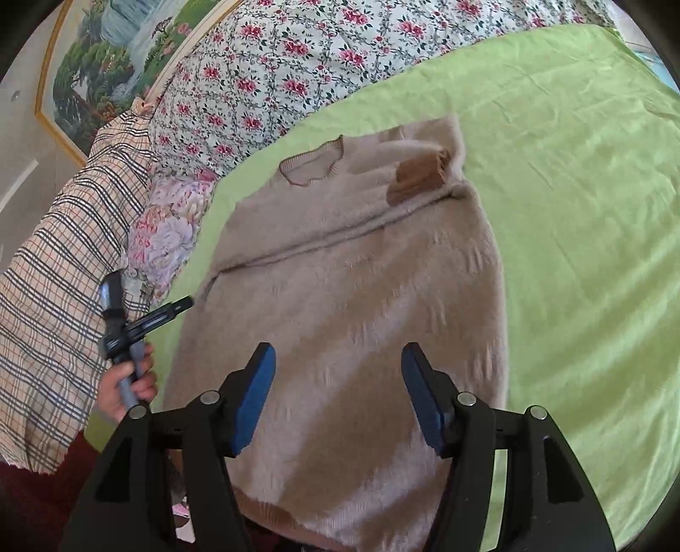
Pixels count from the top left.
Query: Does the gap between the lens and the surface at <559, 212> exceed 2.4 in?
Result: yes
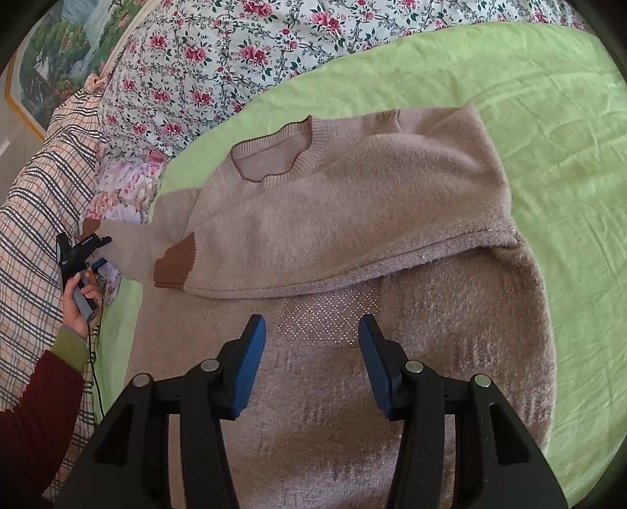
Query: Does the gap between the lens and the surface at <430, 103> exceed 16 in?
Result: no
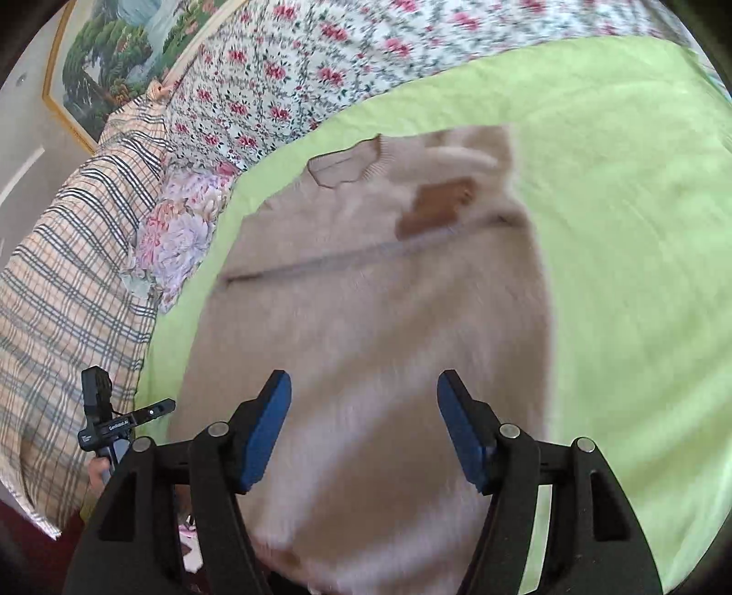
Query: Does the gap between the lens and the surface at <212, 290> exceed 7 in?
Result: yes
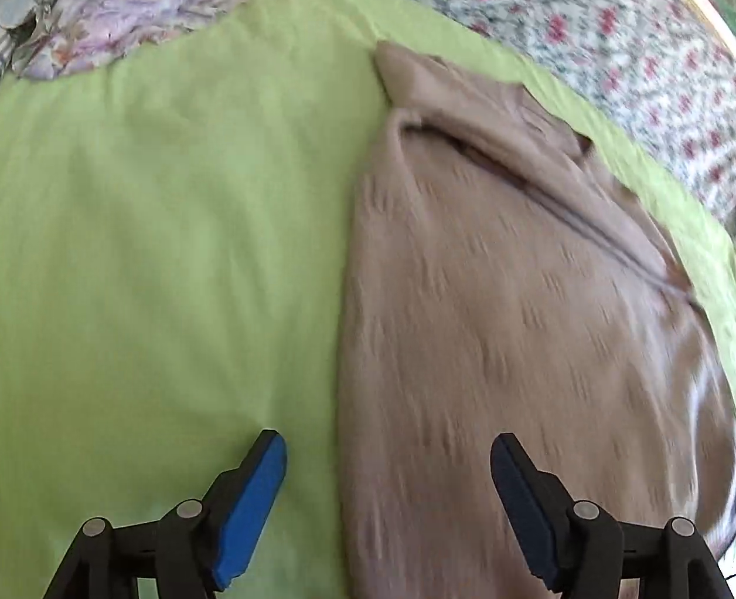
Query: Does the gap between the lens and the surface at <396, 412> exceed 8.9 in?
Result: no
